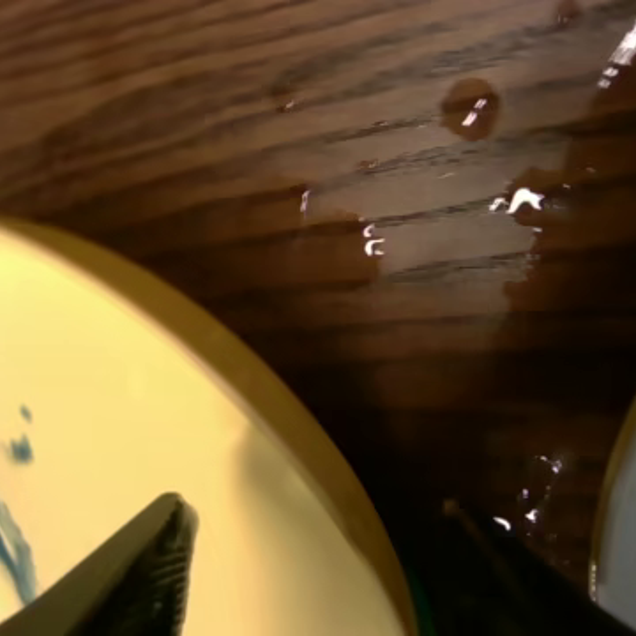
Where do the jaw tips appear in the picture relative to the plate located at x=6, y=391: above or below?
Below
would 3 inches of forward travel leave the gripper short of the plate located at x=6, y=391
No
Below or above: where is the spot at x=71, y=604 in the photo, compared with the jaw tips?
Below
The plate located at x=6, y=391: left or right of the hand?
left
